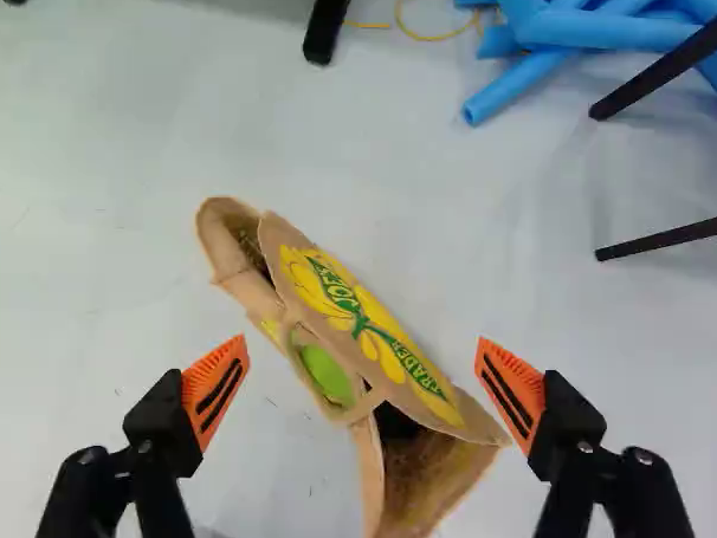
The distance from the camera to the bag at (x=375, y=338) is 380mm.
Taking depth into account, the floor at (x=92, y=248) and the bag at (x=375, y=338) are 724mm apart.
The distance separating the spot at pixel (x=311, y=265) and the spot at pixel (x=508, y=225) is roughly 483mm.
